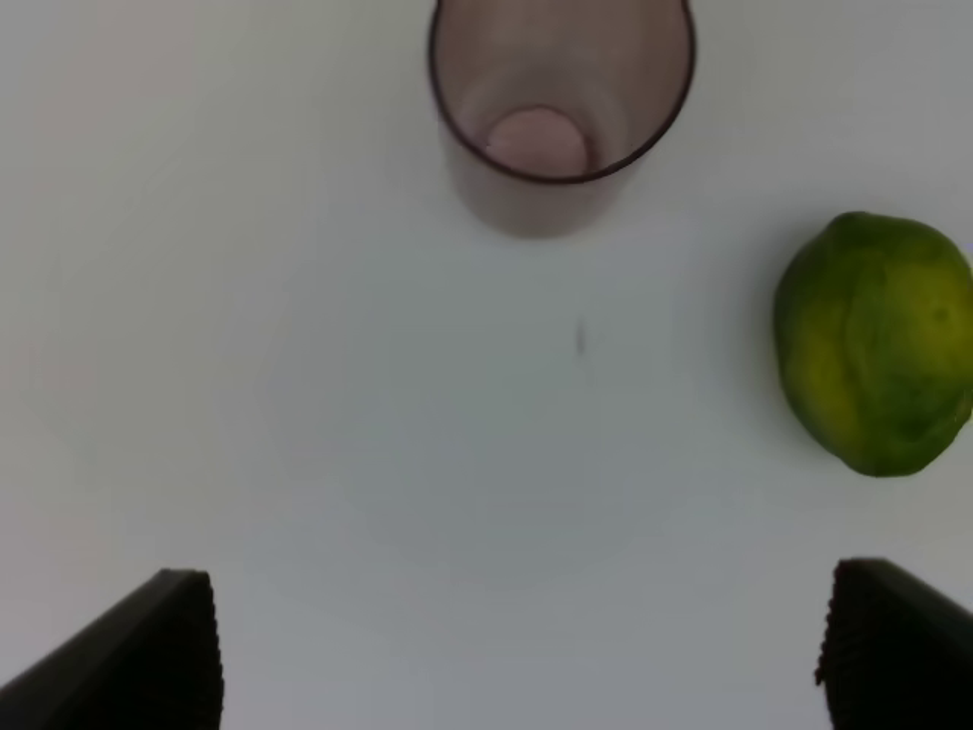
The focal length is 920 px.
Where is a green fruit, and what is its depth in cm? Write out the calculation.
Position in the image: (874, 342)
Edge pixels: (872, 215), (872, 476)
Size in the image = 476 − 215 = 261 px
Real size ≈ 8.2 cm
Distance = focal length × real size / size in the image = 920 × 8.2 / 261 = 28.9 cm
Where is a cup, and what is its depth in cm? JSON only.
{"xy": [561, 114], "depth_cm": 33.6}
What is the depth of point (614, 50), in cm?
26.4
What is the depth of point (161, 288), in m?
0.331
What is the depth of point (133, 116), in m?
0.335
